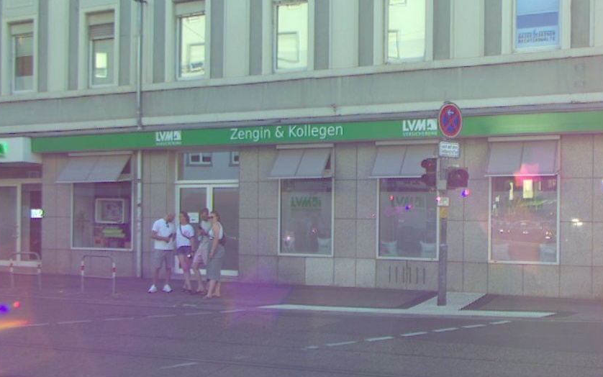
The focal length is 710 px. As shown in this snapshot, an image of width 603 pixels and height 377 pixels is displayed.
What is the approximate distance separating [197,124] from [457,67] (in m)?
6.73

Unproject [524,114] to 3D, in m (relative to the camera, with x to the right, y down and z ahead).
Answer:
(4.54, -1.44, 14.35)

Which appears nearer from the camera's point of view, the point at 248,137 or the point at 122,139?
the point at 248,137

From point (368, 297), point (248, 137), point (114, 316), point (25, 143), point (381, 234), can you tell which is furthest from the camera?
point (25, 143)

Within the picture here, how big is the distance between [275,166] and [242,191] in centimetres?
133

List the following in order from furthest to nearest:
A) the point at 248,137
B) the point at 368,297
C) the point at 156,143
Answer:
the point at 156,143, the point at 248,137, the point at 368,297

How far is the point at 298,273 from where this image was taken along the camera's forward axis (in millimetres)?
16927

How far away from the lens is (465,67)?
15.4 meters

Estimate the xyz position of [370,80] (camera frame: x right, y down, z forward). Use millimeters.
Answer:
(1605, -2372, 16373)

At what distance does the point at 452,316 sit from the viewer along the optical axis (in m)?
11.9

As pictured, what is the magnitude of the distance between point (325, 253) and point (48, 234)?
8.53 m

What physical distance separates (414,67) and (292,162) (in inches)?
137

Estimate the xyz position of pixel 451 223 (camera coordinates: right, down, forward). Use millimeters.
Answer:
(3270, 737, 15360)

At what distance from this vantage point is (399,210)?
52.2ft

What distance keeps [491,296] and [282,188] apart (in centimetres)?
564

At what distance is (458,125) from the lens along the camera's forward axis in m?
13.4

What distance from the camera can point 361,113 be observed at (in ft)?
53.8

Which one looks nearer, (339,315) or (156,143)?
(339,315)

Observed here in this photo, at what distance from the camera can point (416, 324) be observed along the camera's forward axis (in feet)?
34.7

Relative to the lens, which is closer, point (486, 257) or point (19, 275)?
point (486, 257)

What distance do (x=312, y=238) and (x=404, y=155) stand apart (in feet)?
9.61

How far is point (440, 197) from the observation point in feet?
43.8

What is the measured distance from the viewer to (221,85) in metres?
18.1
